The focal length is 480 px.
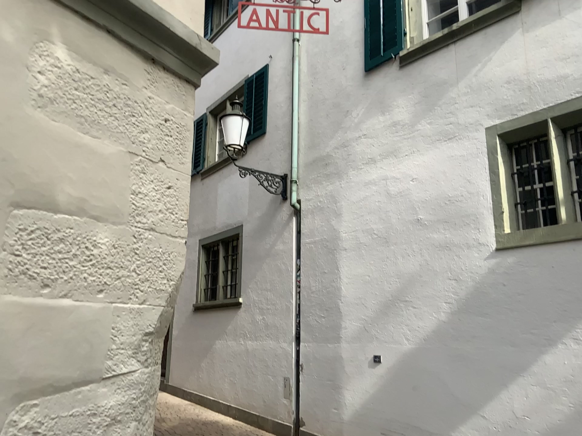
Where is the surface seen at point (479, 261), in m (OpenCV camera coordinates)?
(1.92, 0.43, 4.81)

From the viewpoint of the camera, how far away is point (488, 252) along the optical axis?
15.6 ft

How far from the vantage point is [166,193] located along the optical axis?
203cm

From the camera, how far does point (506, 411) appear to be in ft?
14.5

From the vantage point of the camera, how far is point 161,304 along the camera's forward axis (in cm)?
191

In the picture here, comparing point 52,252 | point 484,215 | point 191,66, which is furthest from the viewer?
point 484,215

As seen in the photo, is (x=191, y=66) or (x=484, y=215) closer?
(x=191, y=66)

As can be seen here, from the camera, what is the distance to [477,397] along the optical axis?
15.3ft

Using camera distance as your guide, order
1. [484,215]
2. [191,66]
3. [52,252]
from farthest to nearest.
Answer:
[484,215] > [191,66] > [52,252]

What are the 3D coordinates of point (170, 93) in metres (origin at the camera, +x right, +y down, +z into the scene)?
(-0.51, -0.55, 2.12)

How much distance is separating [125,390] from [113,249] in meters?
0.51

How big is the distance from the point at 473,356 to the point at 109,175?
163 inches

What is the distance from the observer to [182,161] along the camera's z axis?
6.98 feet

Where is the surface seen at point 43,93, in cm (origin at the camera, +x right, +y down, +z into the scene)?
(-81, -42, 161)

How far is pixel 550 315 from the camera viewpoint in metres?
4.23

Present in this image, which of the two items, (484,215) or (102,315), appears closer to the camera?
(102,315)

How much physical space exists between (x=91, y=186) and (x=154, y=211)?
0.98ft

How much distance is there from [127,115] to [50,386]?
1.01m

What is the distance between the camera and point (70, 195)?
65.0 inches

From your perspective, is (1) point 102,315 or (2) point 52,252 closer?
(2) point 52,252

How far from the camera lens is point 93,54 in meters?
1.79

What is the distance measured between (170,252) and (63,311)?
20.3 inches

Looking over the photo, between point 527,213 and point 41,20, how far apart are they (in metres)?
4.30
